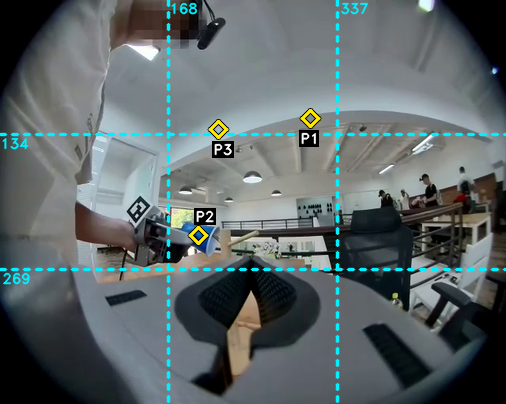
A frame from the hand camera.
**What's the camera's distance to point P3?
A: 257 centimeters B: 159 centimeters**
B

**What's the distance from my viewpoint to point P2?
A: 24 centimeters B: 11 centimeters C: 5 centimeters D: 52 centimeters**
A

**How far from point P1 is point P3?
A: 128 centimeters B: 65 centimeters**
A

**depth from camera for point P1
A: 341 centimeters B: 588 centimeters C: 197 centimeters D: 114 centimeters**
D

